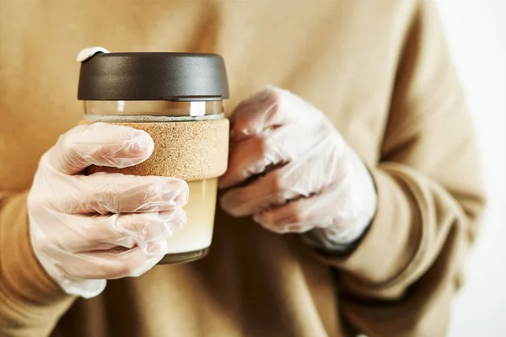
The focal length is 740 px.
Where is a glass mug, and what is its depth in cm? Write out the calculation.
Position in the image: (170, 125)
Opposite edges: (133, 53), (209, 247)
Size in the image = sqrt((209 - 133)^2 + (247 - 53)^2) = 208 px
Real size: about 12.1 cm
Depth = focal length * real size / size in the image = 740 * 12.1 / 208 = 43.0 cm
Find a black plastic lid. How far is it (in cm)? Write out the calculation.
Position in the image: (153, 77)
Opposite edges: (79, 77), (226, 76)
Size in the image = sqrt((226 - 79)^2 + (77 - 76)^2) = 147 px
Real size: about 8.2 cm
Depth = focal length * real size / size in the image = 740 * 8.2 / 147 = 41.3 cm
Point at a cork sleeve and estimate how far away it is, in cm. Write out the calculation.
Position in the image: (182, 151)
Opposite edges: (89, 168), (228, 144)
Size in the image = sqrt((228 - 89)^2 + (168 - 144)^2) = 141 px
Real size: about 8.2 cm
Depth = focal length * real size / size in the image = 740 * 8.2 / 141 = 43.0 cm
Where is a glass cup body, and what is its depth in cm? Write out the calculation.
Position in the image: (199, 189)
Opposite edges: (145, 102), (207, 250)
Size in the image = sqrt((207 - 145)^2 + (250 - 102)^2) = 160 px
Real size: about 9.9 cm
Depth = focal length * real size / size in the image = 740 * 9.9 / 160 = 45.8 cm
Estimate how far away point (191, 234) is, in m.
0.47
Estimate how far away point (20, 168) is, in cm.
54.6
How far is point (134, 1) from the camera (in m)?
0.54
